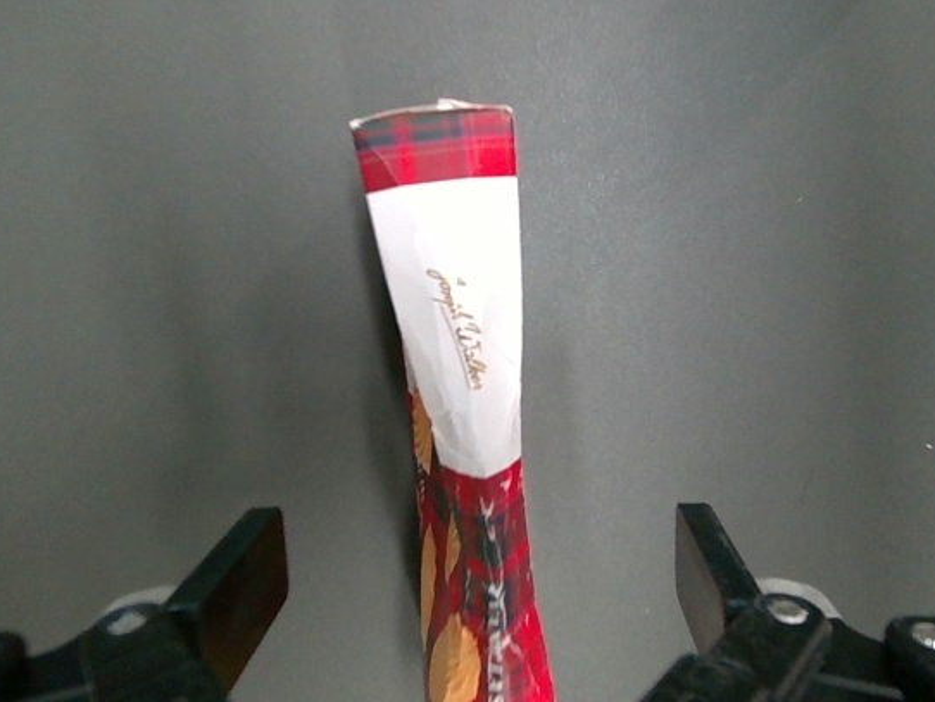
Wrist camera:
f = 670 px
lateral offset of the long dark-red carton at pixel (459, 307) from the gripper fingers?
Answer:
left: 0.4 centimeters
in gripper-cam coordinates, is the long dark-red carton at pixel (459, 307) an up move or a down move?
Answer:
up
what's the forward distance to the long dark-red carton at pixel (459, 307) from the fingertips along the tool axis
Answer:
approx. 1.4 centimeters
